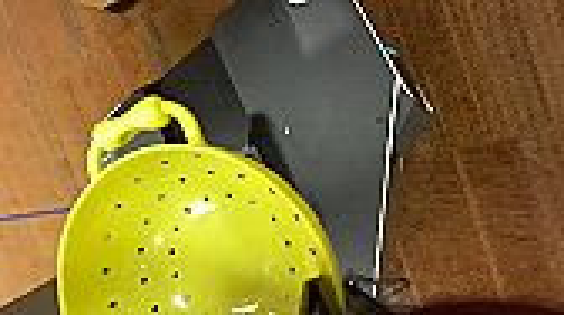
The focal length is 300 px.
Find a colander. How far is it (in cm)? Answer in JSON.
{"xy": [196, 239], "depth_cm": 16.2}
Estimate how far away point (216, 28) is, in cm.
52.3
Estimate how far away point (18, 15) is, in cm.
113.2
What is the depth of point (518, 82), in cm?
61.0
